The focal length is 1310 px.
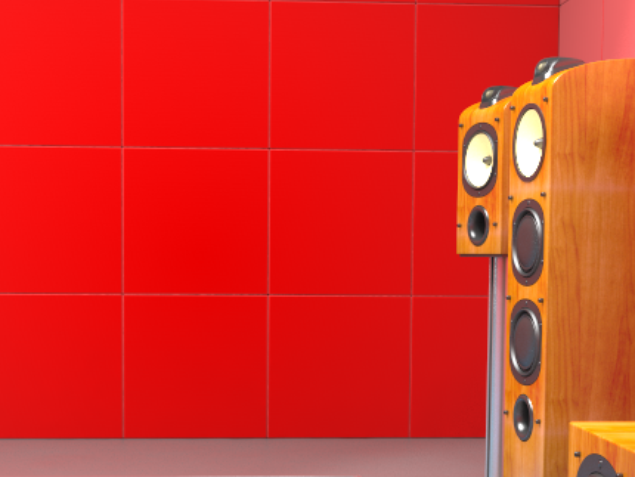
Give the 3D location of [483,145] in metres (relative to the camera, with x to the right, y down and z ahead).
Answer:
(0.41, -0.23, 3.28)

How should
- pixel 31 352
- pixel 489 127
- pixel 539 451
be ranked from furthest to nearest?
pixel 31 352 → pixel 489 127 → pixel 539 451

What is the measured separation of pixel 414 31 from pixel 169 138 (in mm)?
915

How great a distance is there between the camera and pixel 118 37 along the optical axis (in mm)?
4490

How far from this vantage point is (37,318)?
14.6 feet

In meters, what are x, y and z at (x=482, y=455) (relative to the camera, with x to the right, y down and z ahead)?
(0.53, 0.70, 4.18)

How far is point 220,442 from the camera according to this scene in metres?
4.41

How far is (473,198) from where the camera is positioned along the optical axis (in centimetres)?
329

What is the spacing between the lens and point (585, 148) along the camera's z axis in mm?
2694

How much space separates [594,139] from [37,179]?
2.32m

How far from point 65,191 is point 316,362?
3.41 feet

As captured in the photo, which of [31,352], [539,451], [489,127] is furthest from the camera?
[31,352]

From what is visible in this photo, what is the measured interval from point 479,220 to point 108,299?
165 cm

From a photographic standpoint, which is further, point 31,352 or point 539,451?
point 31,352

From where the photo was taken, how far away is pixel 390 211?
4.57 meters

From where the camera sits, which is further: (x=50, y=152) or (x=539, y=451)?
(x=50, y=152)

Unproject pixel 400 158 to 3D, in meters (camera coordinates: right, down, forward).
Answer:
(0.29, -0.27, 4.57)

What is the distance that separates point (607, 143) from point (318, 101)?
77.0 inches

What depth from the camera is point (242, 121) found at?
178 inches

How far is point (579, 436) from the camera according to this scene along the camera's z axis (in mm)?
2136

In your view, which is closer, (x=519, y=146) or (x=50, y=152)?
(x=519, y=146)

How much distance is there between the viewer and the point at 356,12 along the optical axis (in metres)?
4.56

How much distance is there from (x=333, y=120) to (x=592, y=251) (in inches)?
77.6
